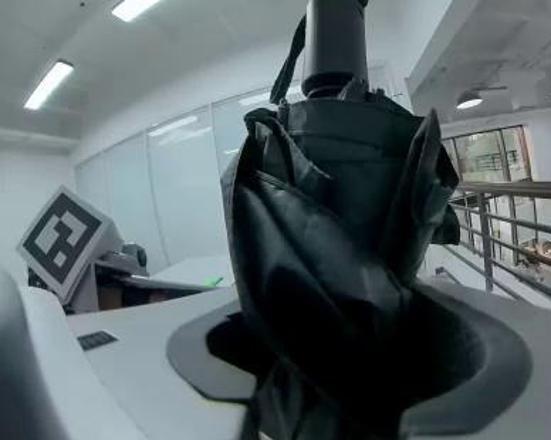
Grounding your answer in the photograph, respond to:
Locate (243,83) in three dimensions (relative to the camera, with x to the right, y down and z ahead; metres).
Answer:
(-0.495, -1.675, 2.428)

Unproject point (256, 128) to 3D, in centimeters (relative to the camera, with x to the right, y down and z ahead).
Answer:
(-1.1, -4.2, 9.6)

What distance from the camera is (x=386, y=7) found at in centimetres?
154.7

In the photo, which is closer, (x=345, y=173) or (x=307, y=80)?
(x=345, y=173)

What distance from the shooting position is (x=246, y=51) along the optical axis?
7.491 feet

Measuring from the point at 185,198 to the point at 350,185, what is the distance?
11.392 feet

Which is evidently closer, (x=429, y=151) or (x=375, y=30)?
(x=429, y=151)

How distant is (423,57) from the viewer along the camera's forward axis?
137.3cm

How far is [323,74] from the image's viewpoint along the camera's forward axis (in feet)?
0.315

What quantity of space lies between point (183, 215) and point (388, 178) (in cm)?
356.0

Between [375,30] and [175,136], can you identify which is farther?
[175,136]

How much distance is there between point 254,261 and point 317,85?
93 millimetres

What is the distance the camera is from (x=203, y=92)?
8.660 feet

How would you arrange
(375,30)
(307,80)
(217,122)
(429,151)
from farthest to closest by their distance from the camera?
(217,122) → (375,30) → (307,80) → (429,151)

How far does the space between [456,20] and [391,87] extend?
3.532 ft

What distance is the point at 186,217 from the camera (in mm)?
3335

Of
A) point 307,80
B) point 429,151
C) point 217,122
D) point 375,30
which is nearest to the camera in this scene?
point 429,151

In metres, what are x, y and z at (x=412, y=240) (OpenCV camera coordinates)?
(0.054, 0.011, 0.076)

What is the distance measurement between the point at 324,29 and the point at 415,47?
2.452 metres

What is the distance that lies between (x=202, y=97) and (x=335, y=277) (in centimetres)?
323.1

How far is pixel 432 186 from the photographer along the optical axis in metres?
0.070

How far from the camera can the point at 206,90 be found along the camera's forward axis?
2615 millimetres

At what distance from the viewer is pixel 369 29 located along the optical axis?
5.668 feet
